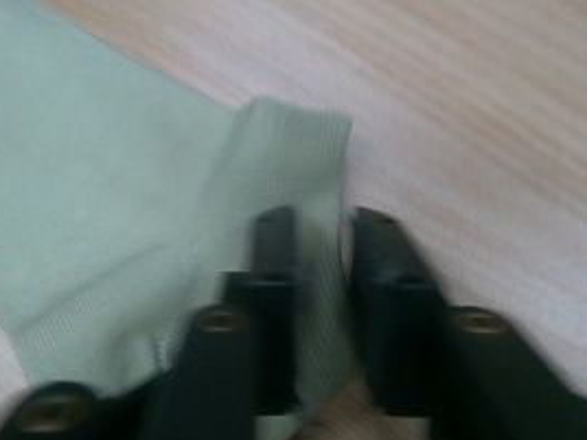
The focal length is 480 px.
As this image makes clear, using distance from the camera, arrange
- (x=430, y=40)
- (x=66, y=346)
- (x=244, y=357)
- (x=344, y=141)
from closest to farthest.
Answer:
(x=244, y=357) → (x=66, y=346) → (x=344, y=141) → (x=430, y=40)

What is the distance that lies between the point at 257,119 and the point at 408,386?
6.8cm

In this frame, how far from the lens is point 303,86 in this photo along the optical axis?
0.137 m

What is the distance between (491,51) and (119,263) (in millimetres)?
118

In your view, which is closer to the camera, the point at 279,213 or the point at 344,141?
the point at 279,213

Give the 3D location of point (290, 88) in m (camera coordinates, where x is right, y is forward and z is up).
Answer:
(-0.001, 0.137, 0.038)

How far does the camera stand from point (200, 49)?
142 mm

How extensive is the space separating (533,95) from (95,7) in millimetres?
134

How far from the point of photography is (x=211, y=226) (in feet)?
0.334

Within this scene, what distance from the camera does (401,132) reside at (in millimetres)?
132

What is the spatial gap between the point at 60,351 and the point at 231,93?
0.082 meters

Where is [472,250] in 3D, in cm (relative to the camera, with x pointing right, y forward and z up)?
(4.4, 12.0, -0.8)

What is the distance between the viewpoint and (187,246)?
100 mm

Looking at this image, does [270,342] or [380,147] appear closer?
[270,342]

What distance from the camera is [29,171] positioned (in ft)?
0.363

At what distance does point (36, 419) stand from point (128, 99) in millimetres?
86

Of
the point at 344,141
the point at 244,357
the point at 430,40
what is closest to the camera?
the point at 244,357

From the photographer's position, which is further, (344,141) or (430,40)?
(430,40)

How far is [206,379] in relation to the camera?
2.35 inches

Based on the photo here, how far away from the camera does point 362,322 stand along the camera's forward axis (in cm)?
8.6

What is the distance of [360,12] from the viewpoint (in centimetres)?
14.5

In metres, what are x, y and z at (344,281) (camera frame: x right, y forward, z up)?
(0.010, 0.097, -0.012)

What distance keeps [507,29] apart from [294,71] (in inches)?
2.50
